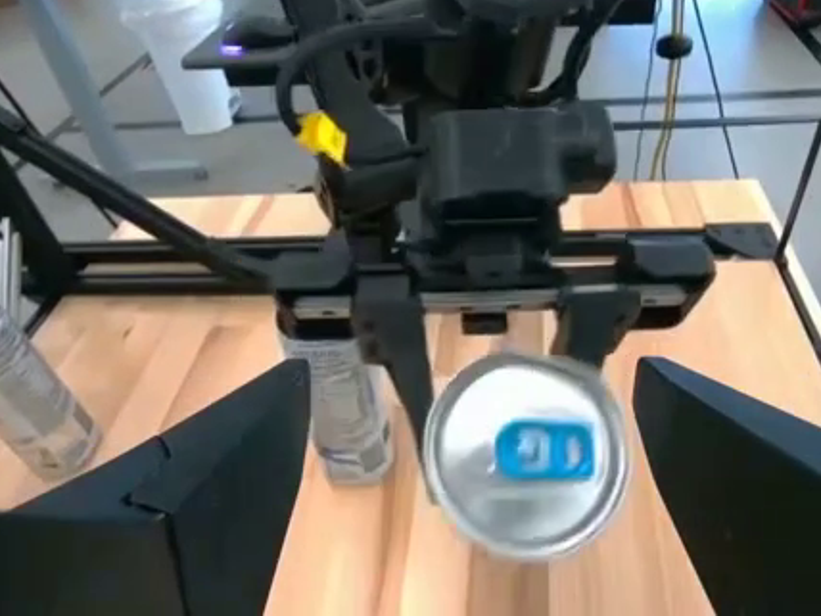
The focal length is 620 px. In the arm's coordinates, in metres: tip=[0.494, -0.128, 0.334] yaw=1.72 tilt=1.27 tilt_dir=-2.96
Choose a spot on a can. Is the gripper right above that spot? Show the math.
Can: at (351, 425)
Going straight down, the gripper lands at: (491, 557)
Offset right in the image ≈ -0.083 m
Offset up in the image ≈ 0.194 m
Image right, in the arm's axes = (cos(yaw), sin(yaw)) = (cos(1.72), sin(1.72)) = (-0.149, 0.989)
Image up, in the arm's axes = (-sin(yaw), cos(yaw)) = (-0.989, -0.149)
Move = offset right × image right + offset up × image up = -0.083 × (-0.149, 0.989) + 0.194 × (-0.989, -0.149) = (-0.179, -0.111) m
Goal = tip + move = (0.494, -0.128) + (-0.179, -0.111) = (0.315, -0.239) m
Distance to move = √((-0.179)² + (-0.111)²) = 0.211 m
Lined up (within 0.02 m)? 0.211 ≥ 0.02, so no
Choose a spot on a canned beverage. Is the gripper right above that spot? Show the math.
Canned beverage: at (526, 459)
Going straight down, the gripper lands at: (491, 557)
Offset right in the image ≈ 0.011 m
Offset up in the image ≈ 0.018 m
Image right, in the arm's axes = (cos(yaw), sin(yaw)) = (cos(1.72), sin(1.72)) = (-0.149, 0.989)
Image up, in the arm's axes = (-sin(yaw), cos(yaw)) = (-0.989, -0.149)
Move = offset right × image right + offset up × image up = 0.011 × (-0.149, 0.989) + 0.018 × (-0.989, -0.149) = (-0.019, 0.008) m
Goal = tip + move = (0.494, -0.128) + (-0.019, 0.008) = (0.475, -0.120) m
Distance to move = √((-0.019)² + 0.008²) = 0.021 m
Lined up (within 0.02 m)? 0.021 ≥ 0.02, so no
